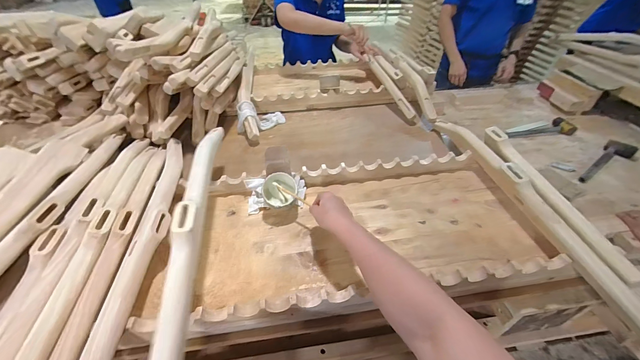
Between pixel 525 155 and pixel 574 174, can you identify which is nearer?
pixel 574 174

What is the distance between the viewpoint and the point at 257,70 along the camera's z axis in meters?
1.254

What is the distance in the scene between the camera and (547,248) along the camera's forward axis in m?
0.566

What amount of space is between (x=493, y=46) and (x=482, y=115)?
0.406 metres

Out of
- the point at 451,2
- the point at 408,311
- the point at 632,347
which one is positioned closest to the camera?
the point at 408,311

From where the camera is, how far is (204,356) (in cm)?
57.2

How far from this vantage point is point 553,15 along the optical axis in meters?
2.084

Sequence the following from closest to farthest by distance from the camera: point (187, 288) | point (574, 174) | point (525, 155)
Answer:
point (187, 288) < point (574, 174) < point (525, 155)

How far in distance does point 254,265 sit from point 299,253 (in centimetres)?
9.2

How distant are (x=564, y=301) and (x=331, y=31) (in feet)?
3.494

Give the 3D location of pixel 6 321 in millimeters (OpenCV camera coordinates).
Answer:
(-455, 205, 402)

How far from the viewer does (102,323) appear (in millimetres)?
402

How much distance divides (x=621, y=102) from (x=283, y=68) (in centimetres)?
150.2

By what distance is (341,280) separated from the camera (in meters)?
0.524

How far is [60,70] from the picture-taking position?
0.911m

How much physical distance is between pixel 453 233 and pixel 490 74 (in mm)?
1300

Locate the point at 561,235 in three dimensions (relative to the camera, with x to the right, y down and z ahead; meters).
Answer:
(0.448, 0.103, 0.514)

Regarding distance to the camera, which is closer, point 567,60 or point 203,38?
point 203,38

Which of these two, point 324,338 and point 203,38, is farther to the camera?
point 203,38

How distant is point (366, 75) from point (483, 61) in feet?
2.310

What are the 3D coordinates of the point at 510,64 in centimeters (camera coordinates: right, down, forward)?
(90.4, -55.1, 131.5)

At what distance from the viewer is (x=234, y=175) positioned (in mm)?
780

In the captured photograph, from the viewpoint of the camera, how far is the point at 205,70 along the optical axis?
2.646 feet
